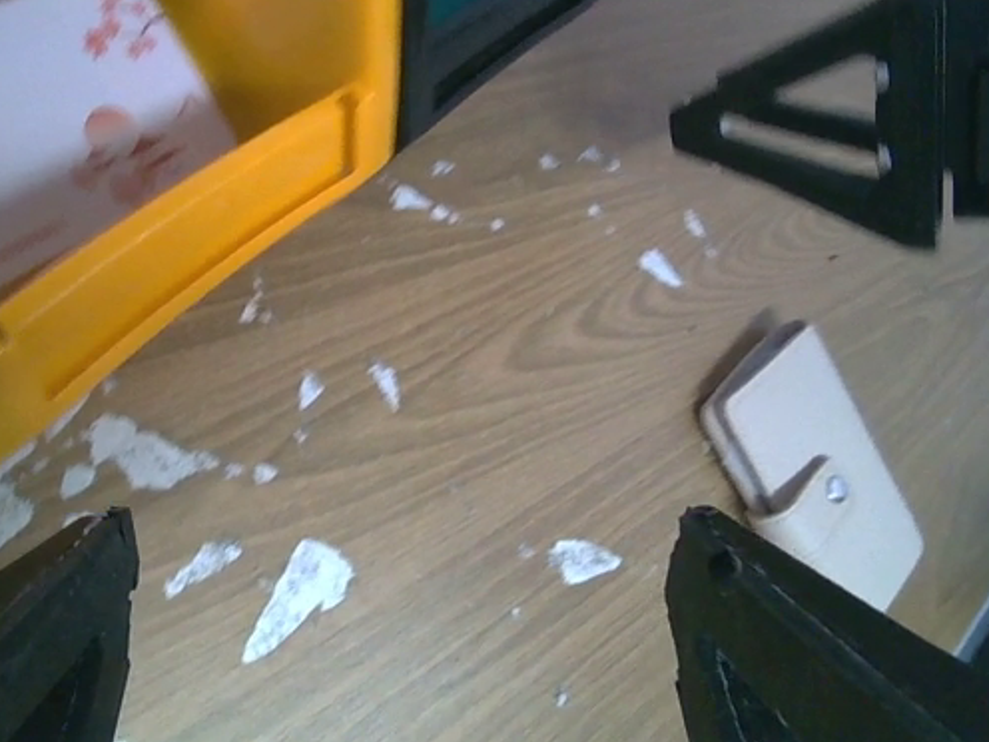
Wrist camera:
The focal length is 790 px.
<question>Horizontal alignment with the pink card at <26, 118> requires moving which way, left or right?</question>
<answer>left</answer>
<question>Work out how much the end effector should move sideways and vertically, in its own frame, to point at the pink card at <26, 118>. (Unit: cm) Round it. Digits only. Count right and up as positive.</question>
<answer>[-8, 3]</answer>
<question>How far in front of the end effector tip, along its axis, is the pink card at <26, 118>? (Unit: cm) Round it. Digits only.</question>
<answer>10</answer>
